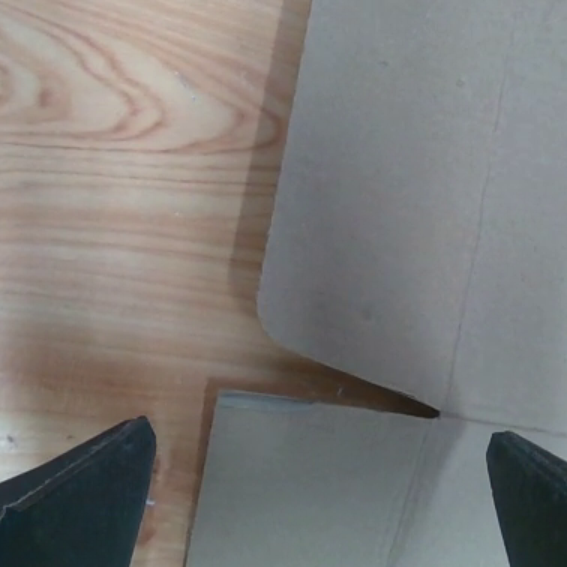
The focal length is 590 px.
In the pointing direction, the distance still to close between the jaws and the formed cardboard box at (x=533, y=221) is 2.4 inches.
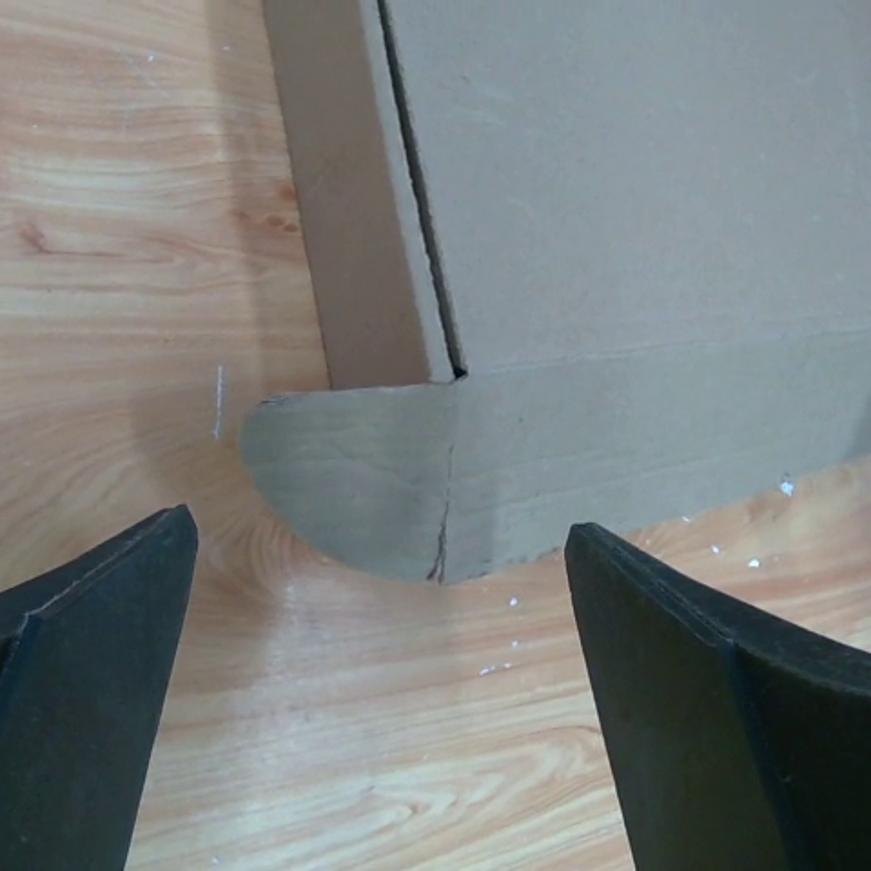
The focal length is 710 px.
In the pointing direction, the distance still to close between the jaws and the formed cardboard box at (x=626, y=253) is 3.7 inches.
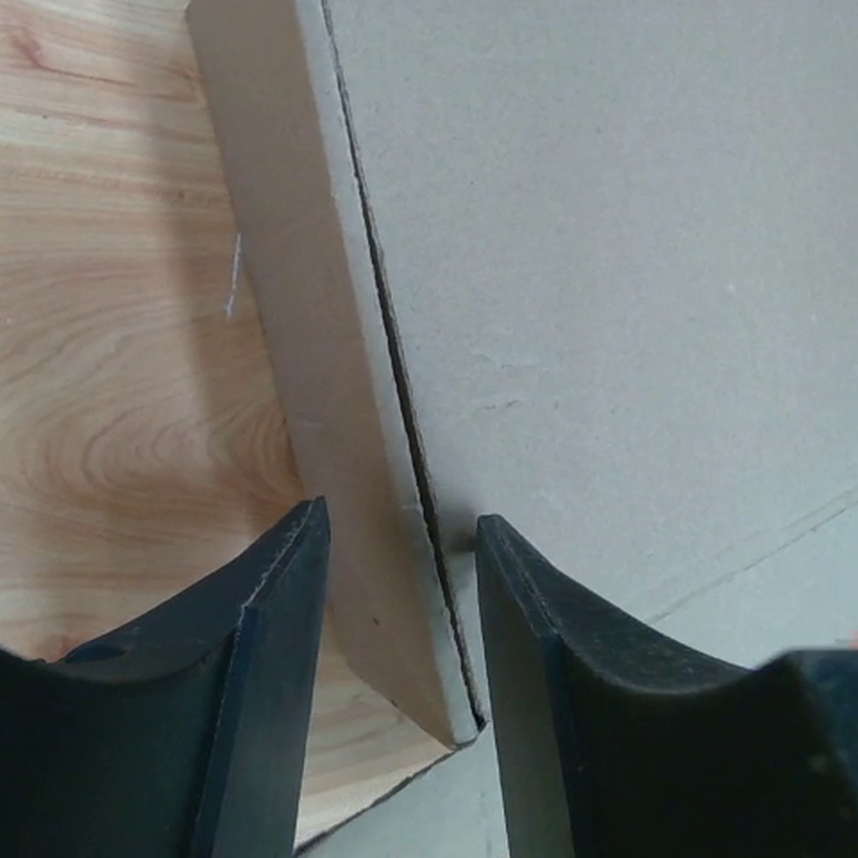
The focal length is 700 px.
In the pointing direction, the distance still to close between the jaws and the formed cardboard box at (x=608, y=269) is 2.1 inches.
